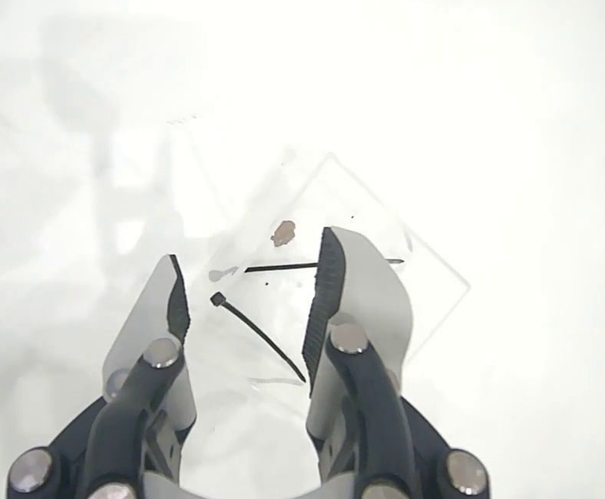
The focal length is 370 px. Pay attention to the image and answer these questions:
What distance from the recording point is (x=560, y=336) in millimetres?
276

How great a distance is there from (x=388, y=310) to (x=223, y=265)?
110mm

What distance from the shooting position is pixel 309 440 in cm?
22.4

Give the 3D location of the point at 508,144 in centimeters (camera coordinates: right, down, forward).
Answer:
(11.8, -5.9, 22.2)

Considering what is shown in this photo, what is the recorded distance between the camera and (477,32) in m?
0.199

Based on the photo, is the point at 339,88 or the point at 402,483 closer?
the point at 402,483

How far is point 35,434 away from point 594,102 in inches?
14.50

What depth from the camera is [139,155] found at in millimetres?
158

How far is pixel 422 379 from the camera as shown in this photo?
24.2 centimetres

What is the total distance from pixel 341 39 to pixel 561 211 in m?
0.180

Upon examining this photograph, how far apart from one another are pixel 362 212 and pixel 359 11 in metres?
0.098

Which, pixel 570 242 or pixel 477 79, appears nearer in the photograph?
pixel 477 79

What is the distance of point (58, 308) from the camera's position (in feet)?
0.528

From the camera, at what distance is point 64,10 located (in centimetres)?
13.5

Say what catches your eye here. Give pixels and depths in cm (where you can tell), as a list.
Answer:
- zip tie (256, 333)
- clear sheet (431, 283)
- bench (477, 29): 19.9 cm

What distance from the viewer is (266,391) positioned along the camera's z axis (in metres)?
0.207

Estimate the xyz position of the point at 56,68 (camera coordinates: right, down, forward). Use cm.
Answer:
(-10.1, -7.3, 13.9)

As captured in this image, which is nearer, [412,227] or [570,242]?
[412,227]
